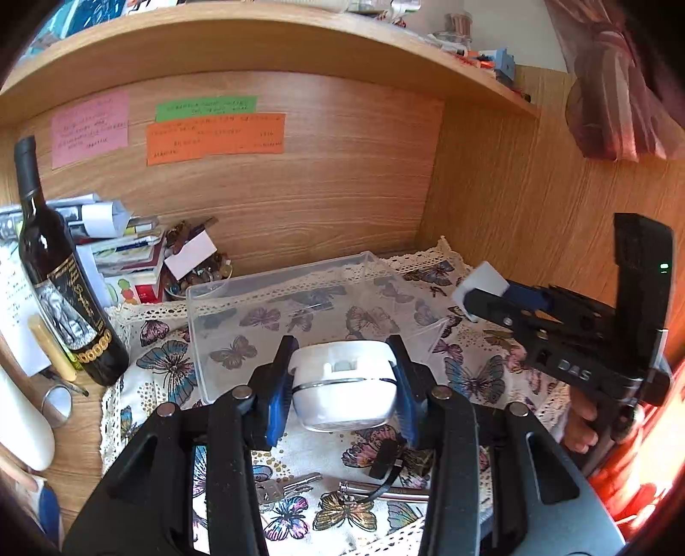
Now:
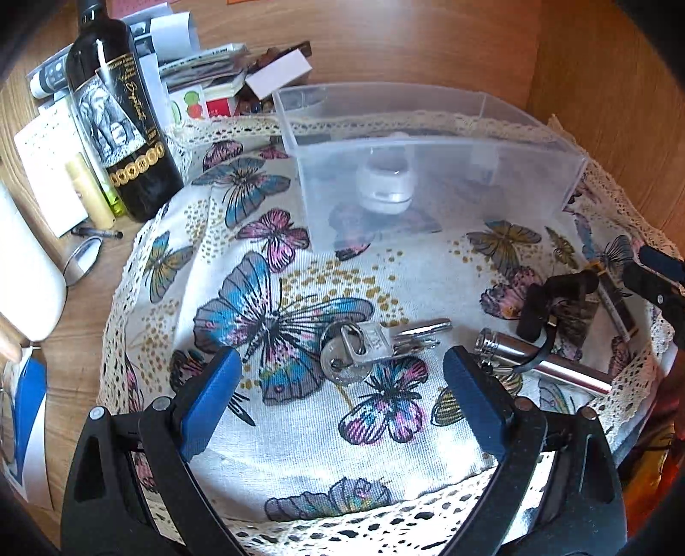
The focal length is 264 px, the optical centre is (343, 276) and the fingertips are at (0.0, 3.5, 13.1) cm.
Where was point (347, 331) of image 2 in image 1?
[257, 487]
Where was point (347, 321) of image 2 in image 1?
[257, 480]
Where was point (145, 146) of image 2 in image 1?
[97, 337]
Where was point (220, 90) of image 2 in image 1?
[145, 277]
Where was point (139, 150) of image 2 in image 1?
[94, 340]
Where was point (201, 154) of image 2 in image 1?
[138, 329]
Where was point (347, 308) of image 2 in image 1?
[256, 471]
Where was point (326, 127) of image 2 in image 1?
[232, 303]
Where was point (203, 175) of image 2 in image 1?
[143, 357]
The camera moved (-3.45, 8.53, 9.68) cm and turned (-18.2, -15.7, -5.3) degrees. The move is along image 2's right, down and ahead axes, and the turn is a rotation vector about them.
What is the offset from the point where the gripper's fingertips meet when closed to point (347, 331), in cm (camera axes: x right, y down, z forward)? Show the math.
Same point in image 1: (257, 487)
Lens distortion: too large to triangulate
Depth by eye ≈ 12.4 cm
Right of the camera = (x - centre x) · depth / focal length = (347 - 343) · 12.4 / 264 = 0.2 cm
Down from the camera = (y - centre y) · depth / focal length = (331 - 276) · 12.4 / 264 = 2.6 cm
From the fingertips = (right, down, depth) - fingertips = (0.2, 2.6, 12.4) - (0.0, 3.5, 13.1) = (0.2, -0.9, -0.7) cm
Between the fingers? yes
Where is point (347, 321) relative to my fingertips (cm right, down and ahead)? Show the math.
Same point in image 1: (257, 480)
Lens distortion: too large to triangulate
Depth by eye ≈ 13.6 cm
Right of the camera = (x - centre x) · depth / focal length = (347 - 343) · 13.6 / 264 = 0.2 cm
Down from the camera = (y - centre y) · depth / focal length = (321 - 276) · 13.6 / 264 = 2.3 cm
From the fingertips = (right, down, depth) - fingertips = (0.2, 2.3, 13.6) - (0.0, 3.5, 13.1) = (0.2, -1.2, 0.5) cm
Between the fingers? maybe
